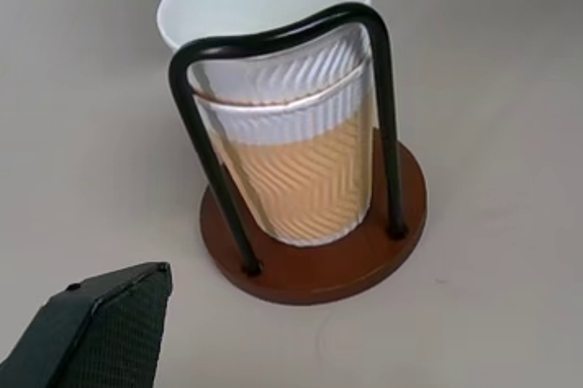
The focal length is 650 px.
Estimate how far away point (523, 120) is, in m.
0.316
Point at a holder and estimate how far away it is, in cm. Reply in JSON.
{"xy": [290, 275], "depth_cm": 26.6}
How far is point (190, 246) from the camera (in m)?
0.298
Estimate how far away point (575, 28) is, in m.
0.350
